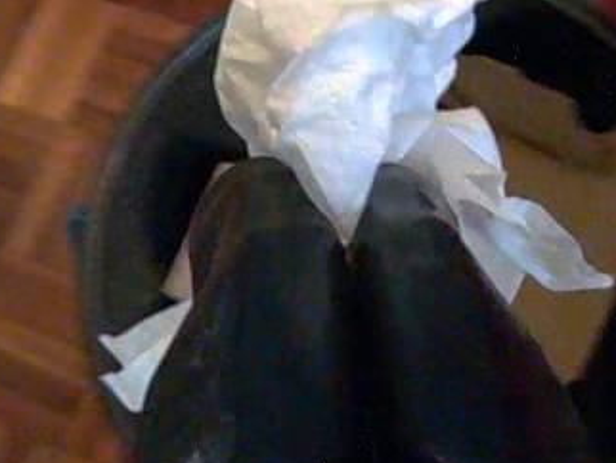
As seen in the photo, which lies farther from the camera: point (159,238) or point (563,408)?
It would be point (159,238).
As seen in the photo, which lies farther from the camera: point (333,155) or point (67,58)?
It would be point (67,58).
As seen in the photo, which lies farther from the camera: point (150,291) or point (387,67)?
It would be point (150,291).
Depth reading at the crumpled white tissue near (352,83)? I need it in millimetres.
Roughly 78 mm.
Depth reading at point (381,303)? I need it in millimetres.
64 mm from the camera.
